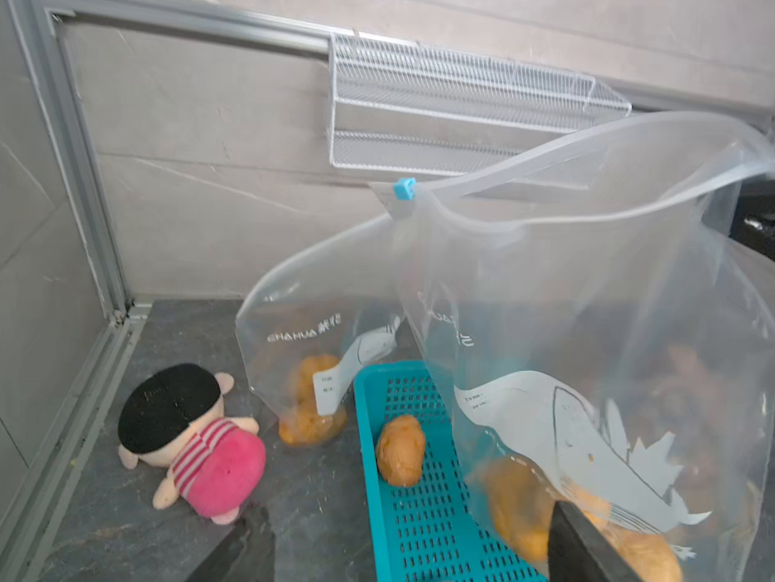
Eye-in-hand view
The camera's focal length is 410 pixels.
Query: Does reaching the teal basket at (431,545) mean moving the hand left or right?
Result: right
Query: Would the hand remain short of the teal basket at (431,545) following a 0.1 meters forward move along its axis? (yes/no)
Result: yes
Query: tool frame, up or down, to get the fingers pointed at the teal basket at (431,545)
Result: down
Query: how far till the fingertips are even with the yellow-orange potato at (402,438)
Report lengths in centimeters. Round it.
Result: 33 centimeters
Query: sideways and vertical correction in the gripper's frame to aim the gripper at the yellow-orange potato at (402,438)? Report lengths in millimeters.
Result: left by 12 millimeters; down by 295 millimeters
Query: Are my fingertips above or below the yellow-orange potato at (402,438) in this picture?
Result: below
